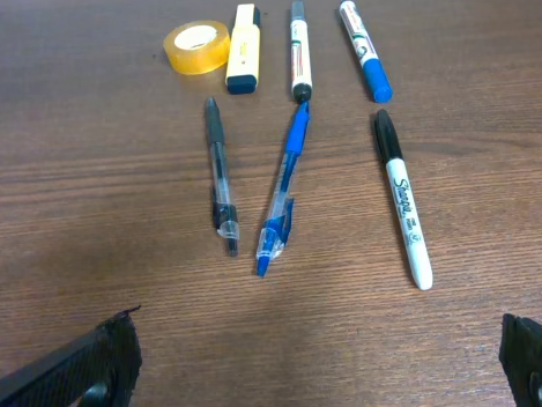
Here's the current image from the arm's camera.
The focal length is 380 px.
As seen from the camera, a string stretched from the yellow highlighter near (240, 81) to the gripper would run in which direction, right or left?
Right.
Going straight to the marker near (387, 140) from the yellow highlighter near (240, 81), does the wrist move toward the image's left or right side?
Right.
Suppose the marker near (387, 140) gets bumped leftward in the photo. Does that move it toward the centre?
Yes.
